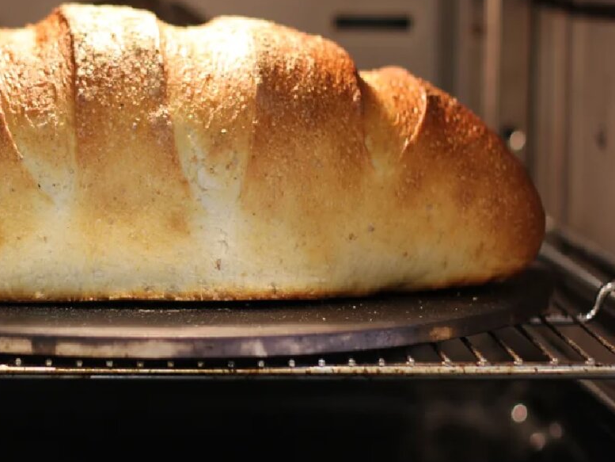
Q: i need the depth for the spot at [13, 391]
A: 1251mm.
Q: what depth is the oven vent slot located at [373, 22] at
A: 1343mm.
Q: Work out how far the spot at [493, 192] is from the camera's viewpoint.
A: 1144mm.
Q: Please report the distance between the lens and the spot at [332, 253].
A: 1117mm.
